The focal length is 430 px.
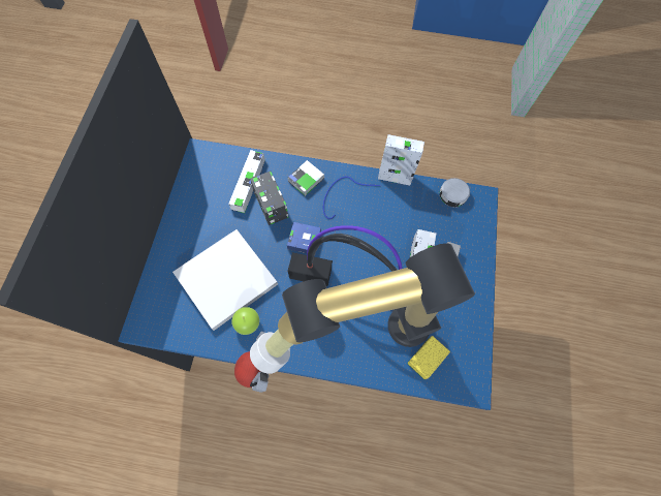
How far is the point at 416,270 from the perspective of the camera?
71.4 centimetres

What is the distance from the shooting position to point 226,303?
1.15m

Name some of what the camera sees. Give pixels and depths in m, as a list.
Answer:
- box (400, 159): 1.215 m
- can (454, 192): 1.283 m

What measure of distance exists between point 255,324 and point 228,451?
0.83 metres

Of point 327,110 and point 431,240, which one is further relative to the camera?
point 327,110

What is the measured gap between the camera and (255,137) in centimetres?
219.4

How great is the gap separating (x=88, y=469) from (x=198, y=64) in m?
2.00

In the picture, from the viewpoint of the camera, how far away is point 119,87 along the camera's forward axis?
0.95 m

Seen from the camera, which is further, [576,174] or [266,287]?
[576,174]

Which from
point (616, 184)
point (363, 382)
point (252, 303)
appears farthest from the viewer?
point (616, 184)

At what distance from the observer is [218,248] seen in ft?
3.98

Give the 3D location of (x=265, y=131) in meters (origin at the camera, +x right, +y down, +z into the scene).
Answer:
(-0.332, -0.597, 2.209)

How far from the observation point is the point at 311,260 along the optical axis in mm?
1117

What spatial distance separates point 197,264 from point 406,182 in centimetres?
66.0

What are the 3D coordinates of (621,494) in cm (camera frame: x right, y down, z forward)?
(110.5, 93.6, 163.3)

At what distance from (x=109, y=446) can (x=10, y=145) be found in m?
1.56

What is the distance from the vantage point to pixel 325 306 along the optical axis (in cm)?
76.5

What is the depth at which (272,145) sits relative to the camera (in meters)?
2.18
